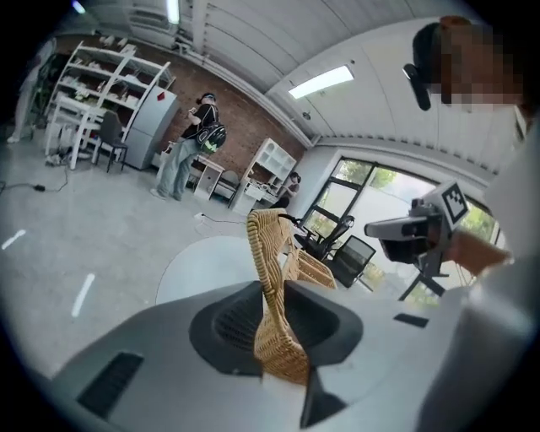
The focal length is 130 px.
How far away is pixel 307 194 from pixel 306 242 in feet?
4.928

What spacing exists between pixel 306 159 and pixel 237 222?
260.7cm

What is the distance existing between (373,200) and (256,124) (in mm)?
3041

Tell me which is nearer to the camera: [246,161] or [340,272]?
[340,272]

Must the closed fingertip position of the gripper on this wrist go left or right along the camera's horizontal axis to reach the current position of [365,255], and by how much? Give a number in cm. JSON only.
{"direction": "right", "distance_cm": 134.5}

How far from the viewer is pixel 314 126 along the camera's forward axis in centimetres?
273.7

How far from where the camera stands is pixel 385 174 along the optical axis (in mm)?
1980

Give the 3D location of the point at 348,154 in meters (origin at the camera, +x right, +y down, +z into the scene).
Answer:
(1.801, -1.508, 2.568)

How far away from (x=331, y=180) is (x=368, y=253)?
194.5 cm

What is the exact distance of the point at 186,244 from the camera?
1092mm

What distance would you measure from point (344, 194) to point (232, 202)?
8.256 ft

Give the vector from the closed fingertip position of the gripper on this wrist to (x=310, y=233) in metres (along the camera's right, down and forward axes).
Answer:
(0.539, 0.157, 1.658)

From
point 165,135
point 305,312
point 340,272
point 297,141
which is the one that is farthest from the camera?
point 297,141

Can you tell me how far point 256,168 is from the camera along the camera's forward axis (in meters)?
3.054

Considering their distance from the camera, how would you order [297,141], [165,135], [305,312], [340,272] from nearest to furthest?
[305,312], [340,272], [165,135], [297,141]

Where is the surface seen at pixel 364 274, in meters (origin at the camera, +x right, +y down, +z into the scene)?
(1.596, 0.979, 1.843)

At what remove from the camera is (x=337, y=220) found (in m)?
2.535

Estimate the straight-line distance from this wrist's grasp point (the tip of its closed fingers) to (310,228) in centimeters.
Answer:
311.0

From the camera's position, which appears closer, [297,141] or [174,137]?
[174,137]

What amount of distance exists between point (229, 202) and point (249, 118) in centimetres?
202.7

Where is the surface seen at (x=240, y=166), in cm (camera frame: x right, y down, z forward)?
(-79.0, -127.1, 293.8)

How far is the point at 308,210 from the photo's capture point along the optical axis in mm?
3112

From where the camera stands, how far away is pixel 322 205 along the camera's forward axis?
2957 mm

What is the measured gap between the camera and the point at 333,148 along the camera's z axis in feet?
9.019

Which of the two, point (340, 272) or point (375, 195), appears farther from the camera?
point (375, 195)

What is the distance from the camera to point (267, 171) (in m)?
3.191

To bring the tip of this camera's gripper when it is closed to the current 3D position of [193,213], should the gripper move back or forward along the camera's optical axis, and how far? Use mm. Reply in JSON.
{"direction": "forward", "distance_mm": 1545}
